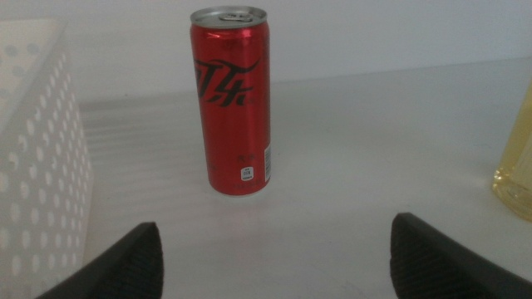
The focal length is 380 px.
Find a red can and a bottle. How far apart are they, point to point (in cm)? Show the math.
Red can: pixel (229, 31), depth: about 24.3 cm
Bottle: pixel (512, 179), depth: about 31.6 cm
Gap in the image plane: about 25.0 cm
Depth gap = 31.6 - 24.3 = 7.3 cm
Total distance = sqrt(gap in the image plane^2 + depth gap^2) = sqrt(25.0^2 + 7.3^2) = 26.0 cm
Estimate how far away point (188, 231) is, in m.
0.295
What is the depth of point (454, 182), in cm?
35.1
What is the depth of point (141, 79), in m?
0.491
